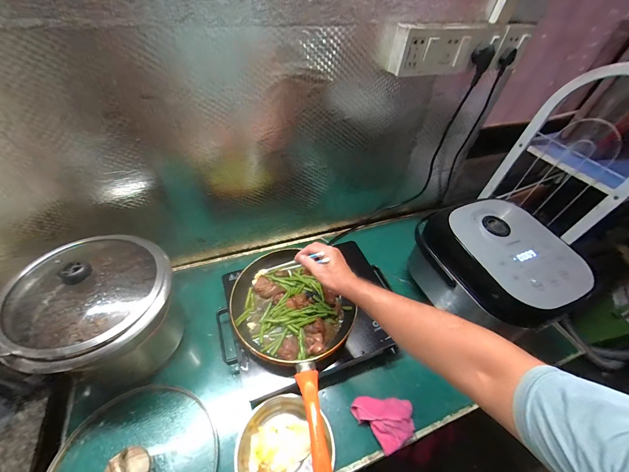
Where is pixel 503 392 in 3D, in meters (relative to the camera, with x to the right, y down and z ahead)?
(0.211, 0.174, 0.305)

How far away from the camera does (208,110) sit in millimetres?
544

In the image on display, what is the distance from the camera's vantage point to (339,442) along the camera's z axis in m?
0.551

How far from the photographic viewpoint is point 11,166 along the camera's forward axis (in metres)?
0.490

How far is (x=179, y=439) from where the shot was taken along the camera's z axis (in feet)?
1.707

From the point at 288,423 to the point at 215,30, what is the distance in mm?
735

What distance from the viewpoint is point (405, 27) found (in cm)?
54.7

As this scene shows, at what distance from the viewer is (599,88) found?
799 millimetres

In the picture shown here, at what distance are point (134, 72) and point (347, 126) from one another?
455 mm

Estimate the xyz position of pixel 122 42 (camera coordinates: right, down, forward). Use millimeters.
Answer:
(-304, -306, 433)

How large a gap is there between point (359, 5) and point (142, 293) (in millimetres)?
662

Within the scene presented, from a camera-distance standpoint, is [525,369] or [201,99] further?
[201,99]

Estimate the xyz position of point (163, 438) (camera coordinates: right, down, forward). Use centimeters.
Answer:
(-28.4, 38.2, 51.5)

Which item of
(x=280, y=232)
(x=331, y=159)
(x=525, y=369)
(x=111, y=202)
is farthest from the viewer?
(x=280, y=232)

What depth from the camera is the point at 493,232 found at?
2.121ft

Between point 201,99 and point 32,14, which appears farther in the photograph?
point 201,99

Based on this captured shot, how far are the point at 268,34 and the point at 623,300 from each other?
163.3cm

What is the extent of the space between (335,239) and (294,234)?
0.140 metres

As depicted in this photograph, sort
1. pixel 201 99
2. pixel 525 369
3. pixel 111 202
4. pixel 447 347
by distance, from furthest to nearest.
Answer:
pixel 111 202, pixel 201 99, pixel 447 347, pixel 525 369

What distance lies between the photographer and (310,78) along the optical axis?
0.570 meters

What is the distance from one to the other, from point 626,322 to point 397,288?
1.119 metres

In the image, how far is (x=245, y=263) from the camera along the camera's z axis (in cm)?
84.8

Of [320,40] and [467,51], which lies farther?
[467,51]
